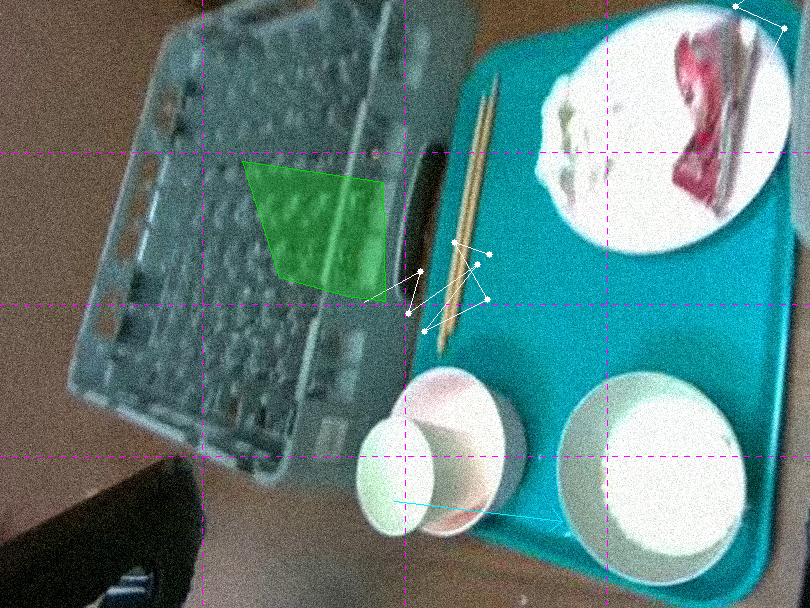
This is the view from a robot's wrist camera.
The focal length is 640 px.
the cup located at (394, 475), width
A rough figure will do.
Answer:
Approx. 88 millimetres.
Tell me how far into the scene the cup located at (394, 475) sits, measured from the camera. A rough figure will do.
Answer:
Approx. 439 millimetres.
